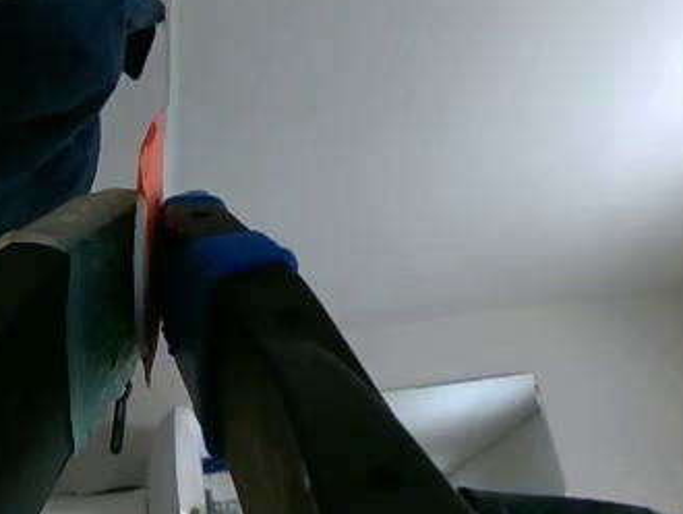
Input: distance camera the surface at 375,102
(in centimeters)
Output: 152.9 centimeters
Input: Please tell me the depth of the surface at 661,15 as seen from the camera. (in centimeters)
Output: 142.5 centimeters
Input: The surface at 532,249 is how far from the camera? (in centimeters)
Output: 225.3 centimeters
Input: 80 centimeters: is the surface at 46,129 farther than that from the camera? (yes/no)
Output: No
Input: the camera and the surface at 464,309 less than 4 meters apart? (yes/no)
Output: Yes
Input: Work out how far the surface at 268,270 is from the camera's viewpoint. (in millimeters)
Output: 103 millimeters
